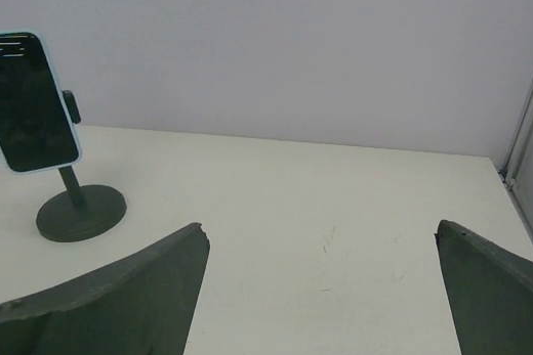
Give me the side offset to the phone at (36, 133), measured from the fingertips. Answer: Left 31.9 centimeters
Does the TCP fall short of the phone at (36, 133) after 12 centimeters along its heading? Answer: Yes
